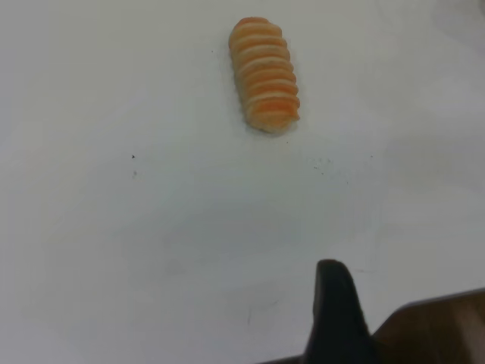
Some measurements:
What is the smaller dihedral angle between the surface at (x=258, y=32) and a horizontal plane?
8 deg

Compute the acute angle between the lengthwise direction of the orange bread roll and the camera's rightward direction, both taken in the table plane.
81 deg

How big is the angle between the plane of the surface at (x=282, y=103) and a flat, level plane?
23 deg

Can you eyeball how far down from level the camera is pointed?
63 deg

